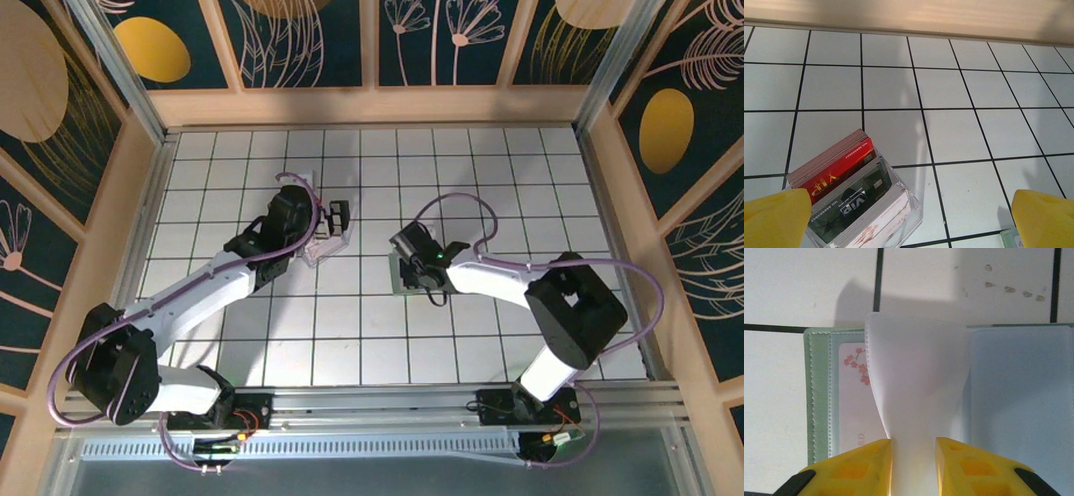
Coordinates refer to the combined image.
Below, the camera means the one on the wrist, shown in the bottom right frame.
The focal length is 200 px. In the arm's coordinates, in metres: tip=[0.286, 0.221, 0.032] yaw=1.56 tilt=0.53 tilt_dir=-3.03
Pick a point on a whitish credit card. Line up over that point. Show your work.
Whitish credit card: at (852, 398)
Where the gripper would land: (914, 445)
Error right in the image ≈ -0.034 m
Error up in the image ≈ 0.024 m
Image right, in the arm's axes = (cos(yaw), sin(yaw)) = (cos(1.56), sin(1.56)) = (0.011, 1.000)
Image up, in the arm's axes = (-sin(yaw), cos(yaw)) = (-1.000, 0.011)
Move = error right × image right + error up × image up = -0.034 × (0.011, 1.000) + 0.024 × (-1.000, 0.011) = (-0.024, -0.034) m
New position = tip + move = (0.286, 0.221) + (-0.024, -0.034) = (0.262, 0.187) m
Distance to move = √((-0.024)² + (-0.034)²) = 0.042 m
Already lined up (within 0.02 m)? 0.042 ≥ 0.02, so no
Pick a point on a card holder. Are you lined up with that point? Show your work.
Card holder: at (1023, 392)
Where the gripper would land: (914, 445)
Error right in the image ≈ 0.058 m
Error up in the image ≈ 0.025 m
Image right, in the arm's axes = (cos(yaw), sin(yaw)) = (cos(1.56), sin(1.56)) = (0.011, 1.000)
Image up, in the arm's axes = (-sin(yaw), cos(yaw)) = (-1.000, 0.011)
Move = error right × image right + error up × image up = 0.058 × (0.011, 1.000) + 0.025 × (-1.000, 0.011) = (-0.024, 0.058) m
New position = tip + move = (0.286, 0.221) + (-0.024, 0.058) = (0.262, 0.279) m
Distance to move = √((-0.024)² + 0.058²) = 0.063 m
Lined up (within 0.02 m)? 0.063 ≥ 0.02, so no
